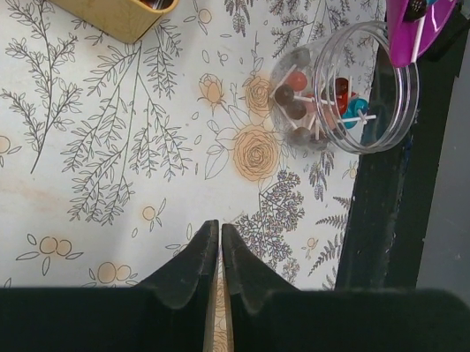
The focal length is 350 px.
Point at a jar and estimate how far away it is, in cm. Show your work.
Position in the image: (322, 106)
Opposite edges: (272, 87), (418, 87)
Size in the image = 418 - 272 = 146 px
Real size: about 9.9 cm
Depth = focal length * real size / size in the image = 350 * 9.9 / 146 = 23.7 cm
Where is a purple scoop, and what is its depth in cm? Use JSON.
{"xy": [444, 6], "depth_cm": 17.6}
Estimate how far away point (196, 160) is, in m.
0.229
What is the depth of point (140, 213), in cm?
21.3
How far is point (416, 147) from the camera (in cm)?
34.6
